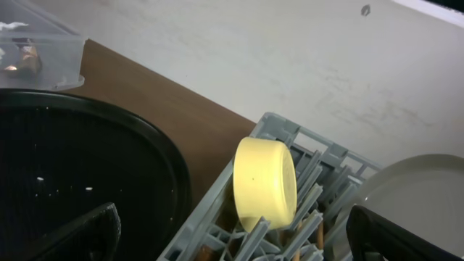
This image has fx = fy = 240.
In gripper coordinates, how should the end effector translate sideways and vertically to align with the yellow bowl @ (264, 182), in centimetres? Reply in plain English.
It's 3.5 cm right and 7.8 cm down in the gripper's frame.
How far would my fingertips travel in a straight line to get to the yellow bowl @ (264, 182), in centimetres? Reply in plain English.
15.3 cm away.
